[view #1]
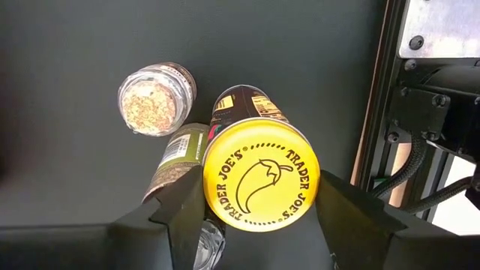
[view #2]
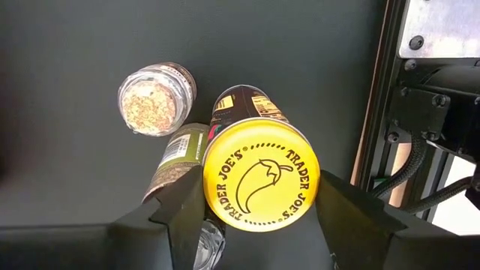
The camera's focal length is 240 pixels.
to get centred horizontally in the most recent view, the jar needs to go right.
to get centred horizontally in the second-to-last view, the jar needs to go right.
